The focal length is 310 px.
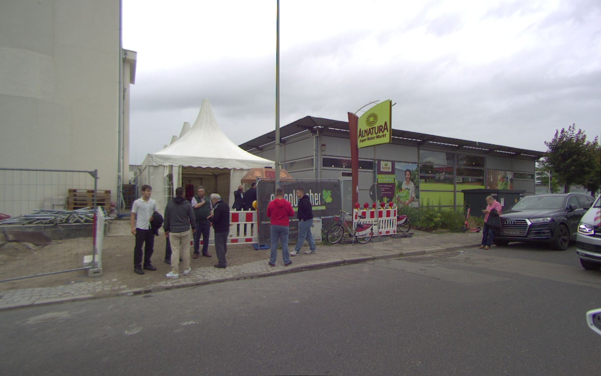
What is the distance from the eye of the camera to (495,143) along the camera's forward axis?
72.2 feet

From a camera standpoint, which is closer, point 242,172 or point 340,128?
point 242,172

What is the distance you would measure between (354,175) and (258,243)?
7.02m

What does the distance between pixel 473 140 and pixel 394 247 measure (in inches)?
580

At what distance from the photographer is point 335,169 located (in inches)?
655

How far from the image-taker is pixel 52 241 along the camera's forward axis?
848cm

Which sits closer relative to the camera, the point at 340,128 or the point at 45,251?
the point at 45,251

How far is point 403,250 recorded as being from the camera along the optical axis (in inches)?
351

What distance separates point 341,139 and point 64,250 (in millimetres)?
12880

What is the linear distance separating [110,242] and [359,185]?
1253cm

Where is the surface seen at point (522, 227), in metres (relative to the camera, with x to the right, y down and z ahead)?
(6.59, 1.07, 9.24)

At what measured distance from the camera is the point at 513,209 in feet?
33.5

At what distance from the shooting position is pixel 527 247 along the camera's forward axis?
30.5ft

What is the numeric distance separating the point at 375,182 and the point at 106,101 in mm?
13655

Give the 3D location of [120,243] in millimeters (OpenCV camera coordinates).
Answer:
(-4913, 1387, 8329)

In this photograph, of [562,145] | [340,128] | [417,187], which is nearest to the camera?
[340,128]

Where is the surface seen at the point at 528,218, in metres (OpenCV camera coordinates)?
(6.86, 0.82, 9.37)

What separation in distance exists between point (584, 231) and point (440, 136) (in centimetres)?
1384

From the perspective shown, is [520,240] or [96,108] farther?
[96,108]

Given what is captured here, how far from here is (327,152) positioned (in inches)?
647

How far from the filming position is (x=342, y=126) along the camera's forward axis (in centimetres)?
1638

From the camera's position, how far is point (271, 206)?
279 inches

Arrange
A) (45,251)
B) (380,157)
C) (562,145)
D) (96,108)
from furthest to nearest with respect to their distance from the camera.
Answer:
(562,145) → (380,157) → (96,108) → (45,251)
